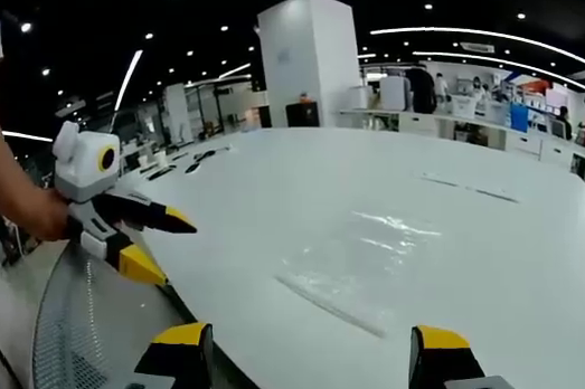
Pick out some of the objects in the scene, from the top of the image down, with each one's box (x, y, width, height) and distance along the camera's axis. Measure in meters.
1. white square pillar: [164, 84, 30, 60], 5.073 m
2. white cabinet: [399, 113, 42, 24], 2.109 m
3. clear plastic bag: [275, 211, 166, 127], 0.299 m

